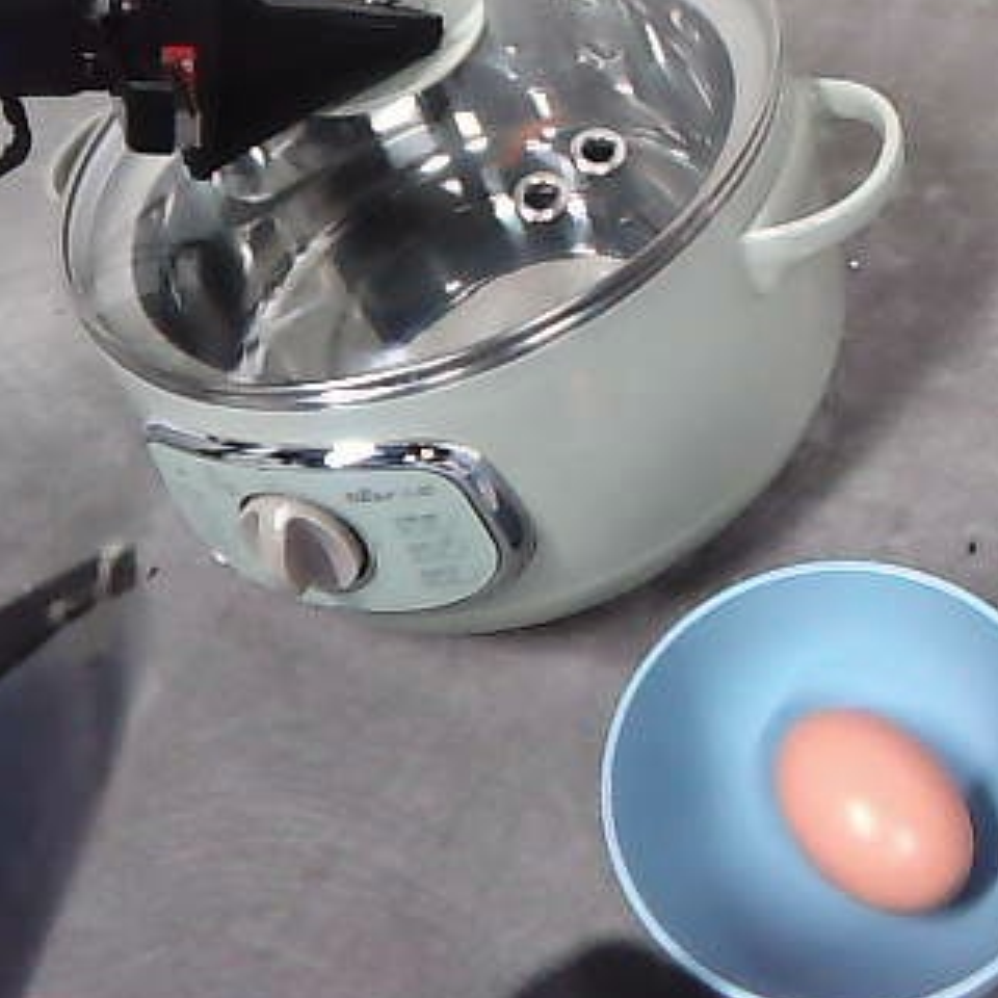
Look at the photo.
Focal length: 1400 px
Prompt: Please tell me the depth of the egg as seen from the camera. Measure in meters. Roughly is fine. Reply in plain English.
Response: The egg lies at roughly 0.36 meters from the camera.

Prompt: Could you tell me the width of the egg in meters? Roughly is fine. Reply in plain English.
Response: Width-wise, the egg comes in at 0.06 meters.

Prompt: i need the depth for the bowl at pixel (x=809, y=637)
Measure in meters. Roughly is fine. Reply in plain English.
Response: The z-distance from the camera to the bowl at pixel (x=809, y=637) is 0.40 meters.

